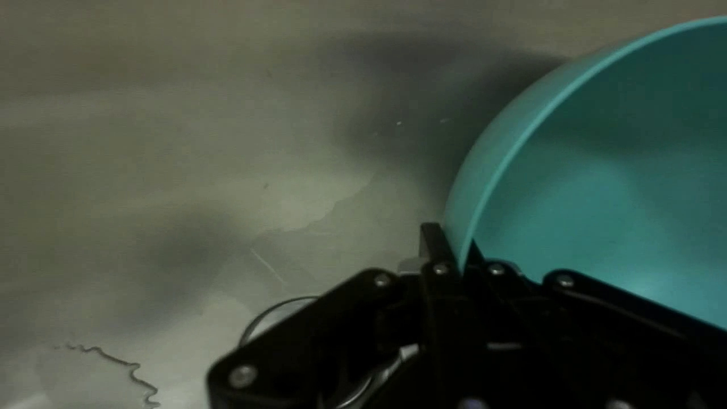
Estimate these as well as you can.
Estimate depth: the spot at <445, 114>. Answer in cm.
23.7 centimetres

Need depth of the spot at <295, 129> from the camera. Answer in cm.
24.1 centimetres

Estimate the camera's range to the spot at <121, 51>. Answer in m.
0.227 metres

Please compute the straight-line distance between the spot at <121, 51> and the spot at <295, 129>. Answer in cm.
10.2 centimetres

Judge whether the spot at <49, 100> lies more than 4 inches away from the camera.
Yes

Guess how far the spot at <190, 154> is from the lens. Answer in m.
0.246 metres

